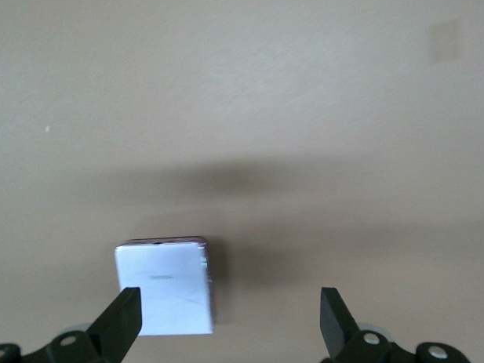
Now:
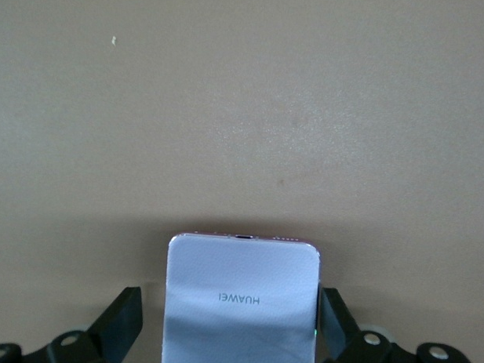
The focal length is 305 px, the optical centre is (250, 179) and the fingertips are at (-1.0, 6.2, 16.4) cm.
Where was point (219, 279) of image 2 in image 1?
[147, 268]
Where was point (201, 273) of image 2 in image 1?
[137, 266]
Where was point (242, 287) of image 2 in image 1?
[161, 271]
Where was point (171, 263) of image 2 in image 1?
[119, 262]
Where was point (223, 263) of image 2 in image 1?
[148, 259]
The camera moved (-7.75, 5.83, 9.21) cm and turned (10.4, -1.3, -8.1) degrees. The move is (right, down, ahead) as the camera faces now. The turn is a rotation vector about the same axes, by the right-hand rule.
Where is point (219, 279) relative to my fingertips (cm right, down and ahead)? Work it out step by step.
In image 1: (147, 268)
Lens distortion: small
Without the rotation = (147, 268) rotated by (-10.4, 1.3, 8.1) degrees = (132, 314)
Disparity in x = 132 - 219 = -87 px
Pixels from centre = 132 - 250 = -118 px
Depth = (focal length * move right - pixels from centre * move ahead) / disparity = (305 * (-7.75) - (-118) * 9.21) / (-87) = (-2363.75 - (-1086.78)) / (-87) = -1276.97 / (-87) = 14.7 cm
Right of the camera = (x - centre x) * depth / focal length = (219 - 250) * 14.7 / 305 = -1.5 cm
Down from the camera = (y - centre y) * depth / focal length = (279 - 179) * 14.7 / 305 = 4.8 cm
From the fingertips = (right, down, depth) - fingertips = (-1.5, 4.8, 14.7) - (-1.0, 6.2, 16.4) = (-0.5, -1.4, -1.7) cm
Between the fingers? maybe
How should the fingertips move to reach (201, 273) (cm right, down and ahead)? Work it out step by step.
In image 1: (137, 266)
Lens distortion: small
Without the rotation = (137, 266) rotated by (-10.4, 1.3, 8.1) degrees = (122, 311)
Disparity in x = 122 - 201 = -79 px
Pixels from centre = 122 - 250 = -128 px
Depth = (focal length * move right - pixels from centre * move ahead) / disparity = (305 * (-7.75) - (-128) * 9.21) / (-79) = (-2363.75 - (-1178.88)) / (-79) = -1184.87 / (-79) = 15.0 cm
Right of the camera = (x - centre x) * depth / focal length = (201 - 250) * 15.0 / 305 = -2.4 cm
Down from the camera = (y - centre y) * depth / focal length = (273 - 179) * 15.0 / 305 = 4.6 cm
From the fingertips = (right, down, depth) - fingertips = (-2.4, 4.6, 15.0) - (-1.0, 6.2, 16.4) = (-1.4, -1.6, -1.4) cm
Between the fingers? maybe
